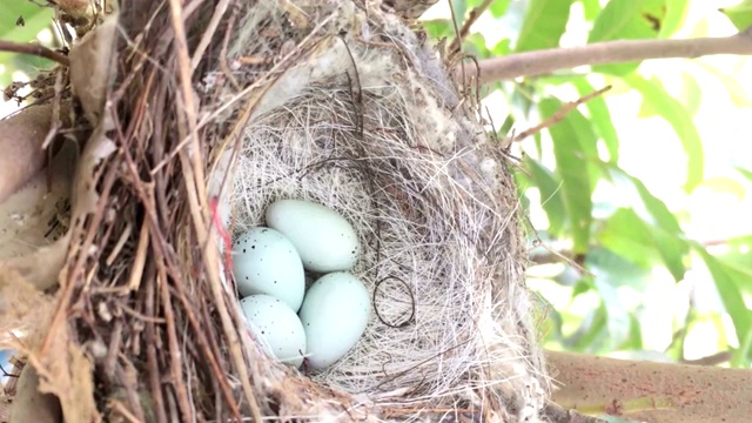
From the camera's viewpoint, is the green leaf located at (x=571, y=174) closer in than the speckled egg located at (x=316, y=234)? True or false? False.
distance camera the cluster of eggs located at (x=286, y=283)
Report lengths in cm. Approx. 25.4 centimetres.
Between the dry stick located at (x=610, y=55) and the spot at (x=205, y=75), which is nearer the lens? The spot at (x=205, y=75).
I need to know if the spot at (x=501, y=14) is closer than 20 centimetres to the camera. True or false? False.
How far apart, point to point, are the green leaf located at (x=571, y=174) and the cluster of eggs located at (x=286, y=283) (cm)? Approx. 10.7 centimetres.
